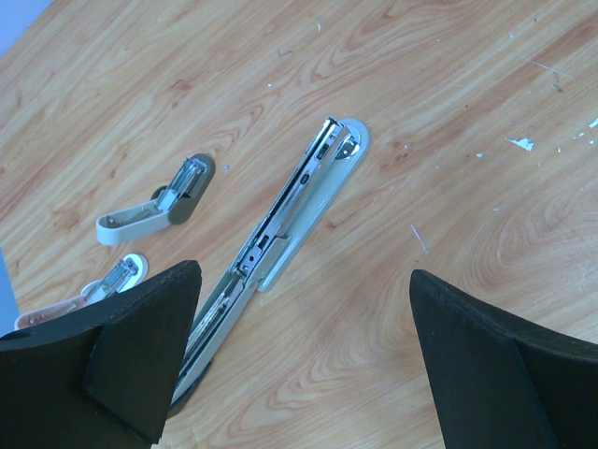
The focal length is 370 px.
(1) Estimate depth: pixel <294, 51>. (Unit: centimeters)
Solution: Approximately 31.9 centimeters
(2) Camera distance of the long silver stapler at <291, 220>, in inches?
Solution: Approximately 11.0 inches
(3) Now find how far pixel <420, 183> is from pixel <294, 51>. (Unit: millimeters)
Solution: Approximately 163 millimeters
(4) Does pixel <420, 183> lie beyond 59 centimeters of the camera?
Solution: No
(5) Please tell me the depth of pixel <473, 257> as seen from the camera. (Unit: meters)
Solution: Approximately 0.246 meters
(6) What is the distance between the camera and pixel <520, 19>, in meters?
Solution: Approximately 0.257 meters
